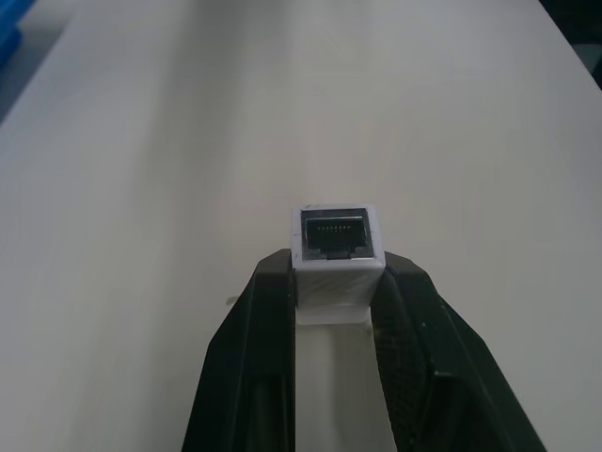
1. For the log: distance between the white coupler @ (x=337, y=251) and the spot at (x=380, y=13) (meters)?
about 0.195 meters
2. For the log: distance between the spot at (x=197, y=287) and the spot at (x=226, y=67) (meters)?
about 0.127 meters
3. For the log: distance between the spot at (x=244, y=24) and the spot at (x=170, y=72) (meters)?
about 0.058 meters
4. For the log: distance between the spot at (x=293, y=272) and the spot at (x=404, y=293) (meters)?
about 0.025 meters
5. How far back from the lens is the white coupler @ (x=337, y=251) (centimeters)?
about 8.5 centimeters
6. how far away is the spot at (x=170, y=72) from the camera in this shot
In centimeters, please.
about 19.2 centimeters
